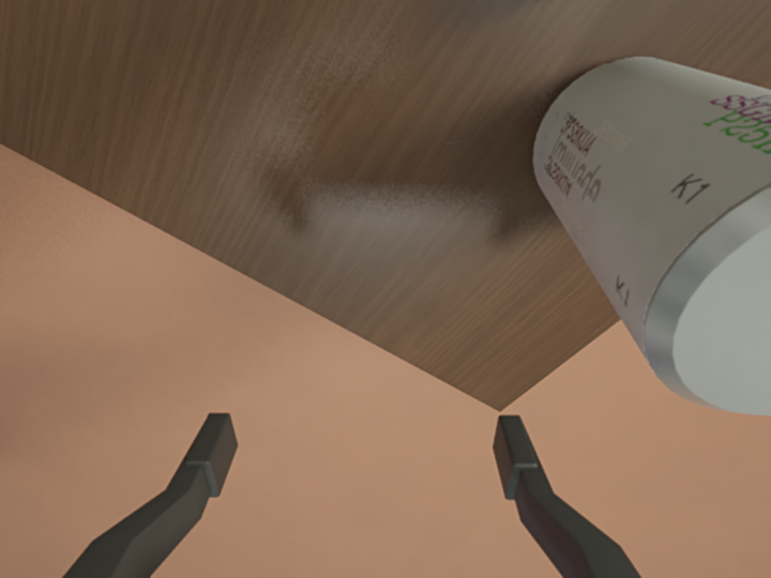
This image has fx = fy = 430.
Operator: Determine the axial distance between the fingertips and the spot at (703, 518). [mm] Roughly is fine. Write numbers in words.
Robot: One hundred six millimetres.
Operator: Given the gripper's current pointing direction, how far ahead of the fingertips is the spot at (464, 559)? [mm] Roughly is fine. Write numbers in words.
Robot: One hundred twenty-three millimetres.
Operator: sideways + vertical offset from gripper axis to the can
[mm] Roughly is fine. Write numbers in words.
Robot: Right by sixty-seven millimetres, up by eighty-one millimetres.
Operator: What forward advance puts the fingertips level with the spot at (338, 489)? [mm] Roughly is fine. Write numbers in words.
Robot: One hundred twenty-two millimetres.
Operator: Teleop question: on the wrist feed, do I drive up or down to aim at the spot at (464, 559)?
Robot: Down.
